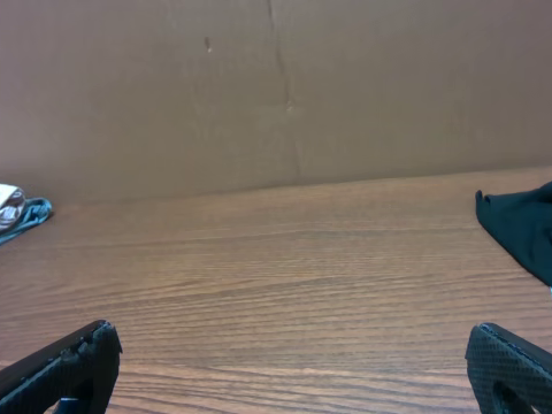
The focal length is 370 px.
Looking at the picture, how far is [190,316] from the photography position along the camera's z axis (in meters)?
0.392

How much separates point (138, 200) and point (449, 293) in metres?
0.569

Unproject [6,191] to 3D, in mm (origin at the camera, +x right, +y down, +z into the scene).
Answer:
(-465, -27, 658)

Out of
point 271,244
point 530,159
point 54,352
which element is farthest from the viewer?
point 530,159

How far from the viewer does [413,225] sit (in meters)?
0.470

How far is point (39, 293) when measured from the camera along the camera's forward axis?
48.1 centimetres

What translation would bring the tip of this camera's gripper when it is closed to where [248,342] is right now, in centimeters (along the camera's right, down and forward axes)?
(-2.9, 9.0, 25.1)

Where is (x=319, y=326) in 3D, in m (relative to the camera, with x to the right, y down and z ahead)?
(0.041, 0.111, 0.347)

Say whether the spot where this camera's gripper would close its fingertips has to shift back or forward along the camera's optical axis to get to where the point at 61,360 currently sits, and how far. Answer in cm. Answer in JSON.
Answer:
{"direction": "back", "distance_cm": 2.1}

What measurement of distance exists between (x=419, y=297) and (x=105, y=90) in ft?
1.853

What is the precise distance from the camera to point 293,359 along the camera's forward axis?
1.045ft

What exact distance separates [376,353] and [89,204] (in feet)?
2.090

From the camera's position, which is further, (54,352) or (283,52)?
(283,52)

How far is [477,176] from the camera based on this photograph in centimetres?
56.0

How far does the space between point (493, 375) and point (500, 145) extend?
58.4 cm

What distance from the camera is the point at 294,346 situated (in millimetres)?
330

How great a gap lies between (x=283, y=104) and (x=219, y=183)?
18.7 cm

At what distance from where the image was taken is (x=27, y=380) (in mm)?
66

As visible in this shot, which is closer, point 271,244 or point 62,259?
point 271,244

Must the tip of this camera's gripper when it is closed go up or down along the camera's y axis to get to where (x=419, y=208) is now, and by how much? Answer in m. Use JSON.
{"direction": "up", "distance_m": 0.032}

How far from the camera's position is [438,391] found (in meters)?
0.267

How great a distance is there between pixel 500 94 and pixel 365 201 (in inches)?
9.94

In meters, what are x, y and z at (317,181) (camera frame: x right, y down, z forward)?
(0.073, -0.045, 0.645)

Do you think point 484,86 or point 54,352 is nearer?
point 54,352

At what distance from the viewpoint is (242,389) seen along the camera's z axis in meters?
0.301

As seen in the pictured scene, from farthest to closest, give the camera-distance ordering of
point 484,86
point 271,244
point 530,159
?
point 530,159 > point 484,86 > point 271,244

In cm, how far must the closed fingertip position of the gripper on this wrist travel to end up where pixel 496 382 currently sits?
4.8
